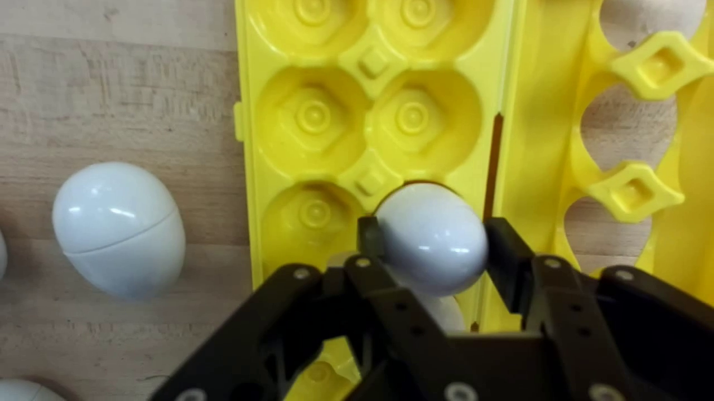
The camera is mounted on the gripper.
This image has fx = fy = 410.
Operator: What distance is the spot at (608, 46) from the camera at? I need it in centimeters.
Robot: 17.4 centimeters from the camera.
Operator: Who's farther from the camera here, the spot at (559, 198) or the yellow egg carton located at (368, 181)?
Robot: The spot at (559, 198), it's more distant.
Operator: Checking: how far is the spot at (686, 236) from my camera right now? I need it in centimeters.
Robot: About 18.7 centimeters.
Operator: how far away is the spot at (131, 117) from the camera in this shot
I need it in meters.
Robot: Close to 0.186 meters.
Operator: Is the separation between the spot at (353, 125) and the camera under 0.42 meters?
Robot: Yes
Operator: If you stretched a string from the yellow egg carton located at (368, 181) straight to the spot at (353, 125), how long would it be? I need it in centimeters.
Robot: I get 3.2 centimeters.
